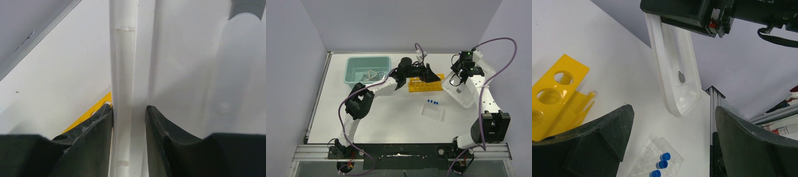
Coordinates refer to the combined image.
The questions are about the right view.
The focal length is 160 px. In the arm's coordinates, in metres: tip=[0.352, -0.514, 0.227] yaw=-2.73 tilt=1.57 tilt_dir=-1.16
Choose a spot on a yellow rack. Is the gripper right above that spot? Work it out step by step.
Yellow rack: pixel (549, 96)
Spot straight below the gripper: (595, 157)
Error right in the image: about -0.098 m
Error up in the image: about 0.034 m
Image right, in the arm's axes = (cos(yaw), sin(yaw)) = (cos(-2.73), sin(-2.73)) = (-0.916, -0.400)
Image up, in the arm's axes = (-sin(yaw), cos(yaw)) = (0.400, -0.916)
Move = error right * image right + error up * image up = -0.098 * (-0.916, -0.400) + 0.034 * (0.400, -0.916) = (0.103, 0.008) m
New position = tip + move = (0.352, -0.514) + (0.103, 0.008) = (0.455, -0.506) m
Length of the move = sqrt(0.103^2 + 0.008^2) = 0.103 m
Lined up (within 0.02 m)? 0.103 >= 0.02, so no
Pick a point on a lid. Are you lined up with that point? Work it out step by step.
Lid: pixel (676, 74)
Spot straight below the gripper: (595, 157)
Error right in the image: about 0.047 m
Error up in the image: about 0.117 m
Image right, in the arm's axes = (cos(yaw), sin(yaw)) = (cos(-2.73), sin(-2.73)) = (-0.916, -0.400)
Image up, in the arm's axes = (-sin(yaw), cos(yaw)) = (0.400, -0.916)
Move = error right * image right + error up * image up = 0.047 * (-0.916, -0.400) + 0.117 * (0.400, -0.916) = (0.004, -0.126) m
New position = tip + move = (0.352, -0.514) + (0.004, -0.126) = (0.356, -0.640) m
Length of the move = sqrt(0.004^2 + (-0.126)^2) = 0.126 m
Lined up (within 0.02 m)? 0.126 >= 0.02, so no
